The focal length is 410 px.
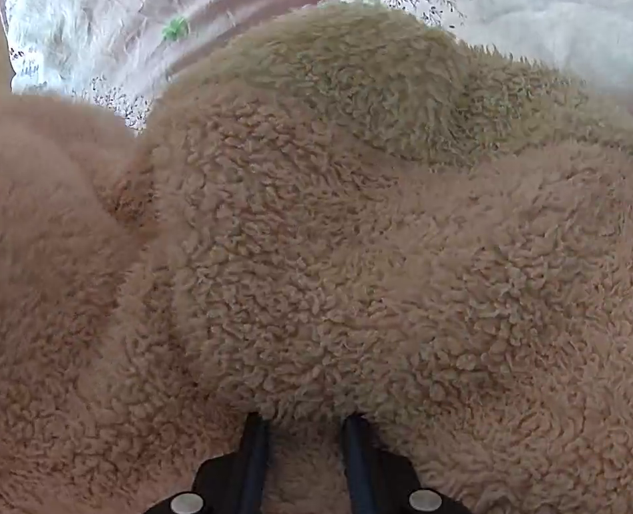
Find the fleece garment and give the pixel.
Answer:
(374, 239)

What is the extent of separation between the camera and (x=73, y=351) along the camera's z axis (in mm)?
95

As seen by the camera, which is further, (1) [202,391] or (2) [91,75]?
(2) [91,75]

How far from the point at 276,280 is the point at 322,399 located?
0.03 metres

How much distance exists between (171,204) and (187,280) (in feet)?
0.07

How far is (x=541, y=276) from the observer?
97mm

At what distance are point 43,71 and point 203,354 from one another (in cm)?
40.6

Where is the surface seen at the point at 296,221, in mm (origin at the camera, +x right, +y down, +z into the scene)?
(-5, -10, 111)

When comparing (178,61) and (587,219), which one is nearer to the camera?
(587,219)

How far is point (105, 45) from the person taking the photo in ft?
0.99

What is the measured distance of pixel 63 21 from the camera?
0.971ft

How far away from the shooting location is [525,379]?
3.57 inches

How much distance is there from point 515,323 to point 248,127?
0.09 metres

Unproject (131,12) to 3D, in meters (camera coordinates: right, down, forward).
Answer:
(-0.153, -0.220, 0.284)

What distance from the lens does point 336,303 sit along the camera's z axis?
0.10 meters

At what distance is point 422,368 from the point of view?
0.09 m

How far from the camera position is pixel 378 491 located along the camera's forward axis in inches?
2.62

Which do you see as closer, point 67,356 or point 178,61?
point 67,356
